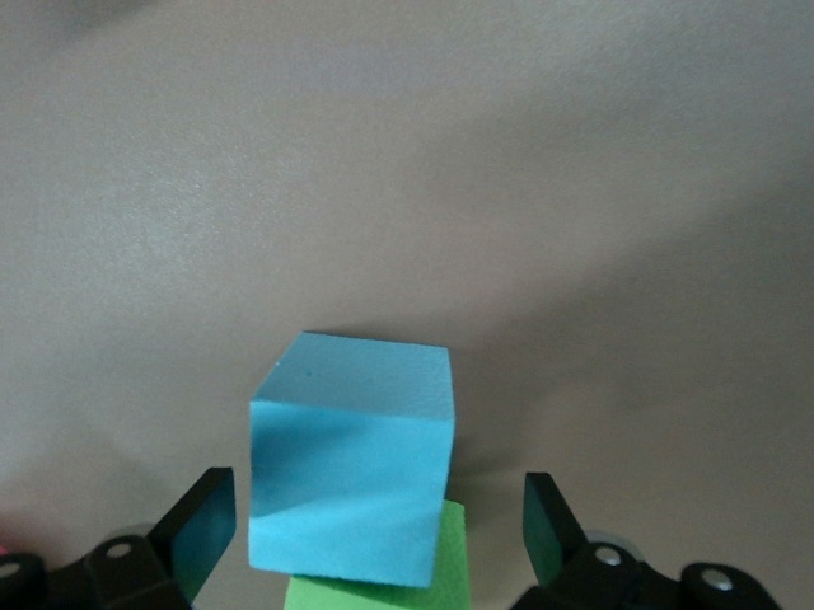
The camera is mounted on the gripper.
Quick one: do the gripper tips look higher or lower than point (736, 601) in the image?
higher
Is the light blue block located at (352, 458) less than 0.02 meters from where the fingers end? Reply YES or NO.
NO
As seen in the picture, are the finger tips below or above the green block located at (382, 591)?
above
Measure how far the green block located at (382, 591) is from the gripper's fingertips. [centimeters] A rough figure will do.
3 centimeters
